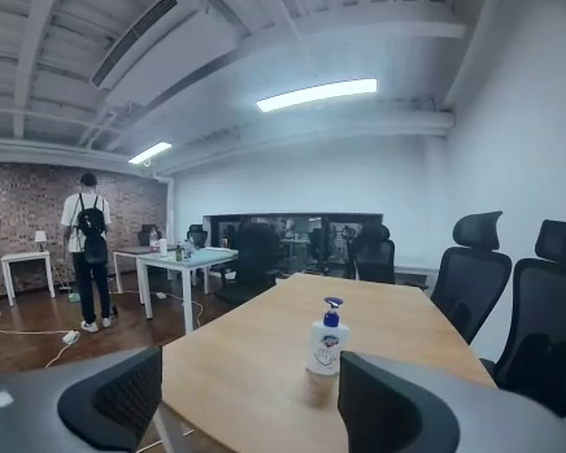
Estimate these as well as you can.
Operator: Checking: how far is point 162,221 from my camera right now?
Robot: 149.6 in
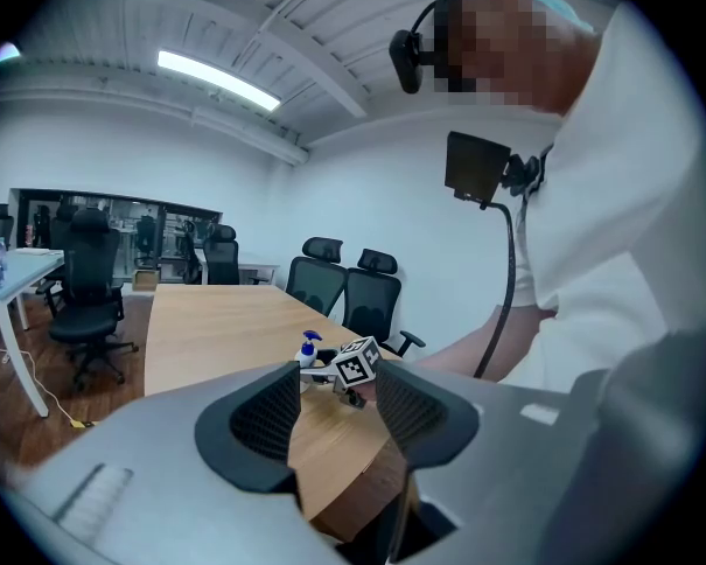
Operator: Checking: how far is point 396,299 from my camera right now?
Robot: 48.2 in
